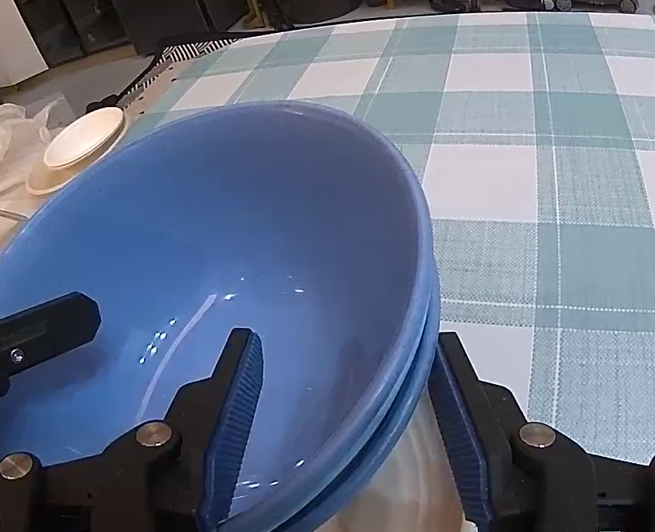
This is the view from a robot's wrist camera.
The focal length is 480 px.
Which has the larger depth value, the spot at <138, 248> or the spot at <307, 501>?
Measured from the camera, the farther of the spot at <138, 248> and the spot at <307, 501> is the spot at <138, 248>.
What is the depth value of the spot at <176, 466>?
The distance from the camera to the spot at <176, 466> is 7.4 cm.
Depth reading at the spot at <487, 447>?
The scene depth at the spot at <487, 447> is 7.6 cm.
Camera-wise, the spot at <622, 198> or the spot at <612, 51>, which is closer?
Comparing the spot at <622, 198> with the spot at <612, 51>, the nearer to the camera is the spot at <622, 198>.
At what distance from the camera does the spot at <213, 258> appear?
The estimated depth of the spot at <213, 258> from the camera is 19.0 cm.
